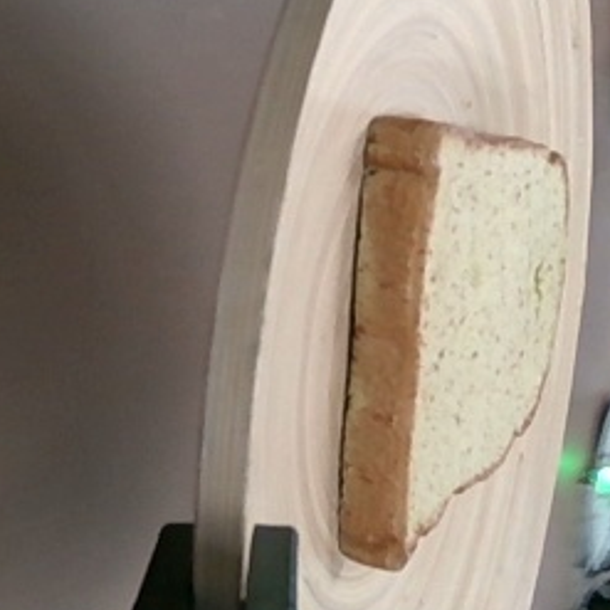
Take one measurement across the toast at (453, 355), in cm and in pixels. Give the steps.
Real span: about 10.6 cm
Edge pixels: (441, 520), (470, 129)
Span in pixels = sqrt((470 - 441)^2 + (520 - 129)^2) = 392 px
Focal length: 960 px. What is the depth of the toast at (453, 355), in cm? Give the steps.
Distance from the camera = focal length * real span / span in pixels = 960 * 10.6 / 392 = 26.0 cm
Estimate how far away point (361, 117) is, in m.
0.231
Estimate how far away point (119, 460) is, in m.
0.396
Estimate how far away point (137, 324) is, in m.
0.393
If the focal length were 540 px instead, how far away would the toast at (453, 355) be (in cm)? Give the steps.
Distance from the camera = focal length * real span / span in pixels = 540 * 10.6 / 392 = 14.6 cm
